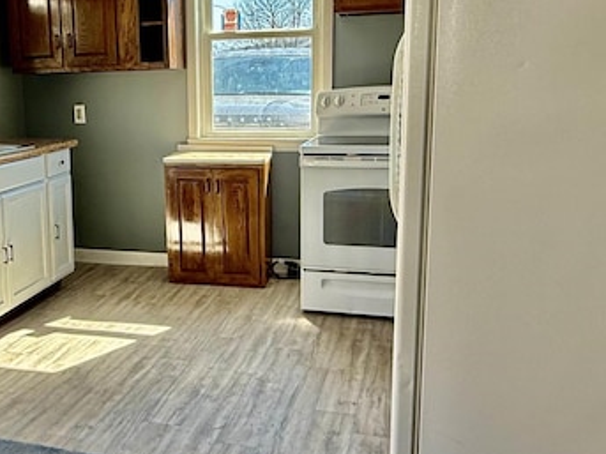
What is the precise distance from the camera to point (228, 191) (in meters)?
4.07

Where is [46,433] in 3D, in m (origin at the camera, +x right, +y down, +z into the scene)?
(-0.95, 0.77, 2.45)

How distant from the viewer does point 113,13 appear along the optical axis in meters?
4.03

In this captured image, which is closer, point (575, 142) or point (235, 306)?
point (575, 142)

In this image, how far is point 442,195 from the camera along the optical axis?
1954 mm

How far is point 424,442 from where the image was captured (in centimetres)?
213

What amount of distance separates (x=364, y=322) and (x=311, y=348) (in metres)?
0.49

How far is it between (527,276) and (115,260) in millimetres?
3389

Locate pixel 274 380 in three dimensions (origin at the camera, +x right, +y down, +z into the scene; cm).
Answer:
(-13, 66, 298)

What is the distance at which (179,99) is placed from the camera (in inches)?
175

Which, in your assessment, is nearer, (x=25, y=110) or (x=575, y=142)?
(x=575, y=142)

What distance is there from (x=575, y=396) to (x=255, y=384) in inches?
52.8

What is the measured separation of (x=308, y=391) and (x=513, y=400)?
1.04 metres

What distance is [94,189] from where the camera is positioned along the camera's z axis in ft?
15.2

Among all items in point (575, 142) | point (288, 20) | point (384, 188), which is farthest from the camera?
point (288, 20)

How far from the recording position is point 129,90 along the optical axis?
14.7 ft

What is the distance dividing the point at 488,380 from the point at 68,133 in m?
3.53

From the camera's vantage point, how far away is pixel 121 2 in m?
4.01

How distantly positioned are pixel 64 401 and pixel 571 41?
7.29 ft

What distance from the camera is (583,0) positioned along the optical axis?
5.87 ft

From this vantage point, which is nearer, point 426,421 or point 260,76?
point 426,421

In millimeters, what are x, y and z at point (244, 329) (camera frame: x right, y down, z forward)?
(-312, 534, 3555)

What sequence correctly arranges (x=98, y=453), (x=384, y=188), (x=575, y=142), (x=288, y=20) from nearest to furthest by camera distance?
(x=575, y=142) < (x=98, y=453) < (x=384, y=188) < (x=288, y=20)
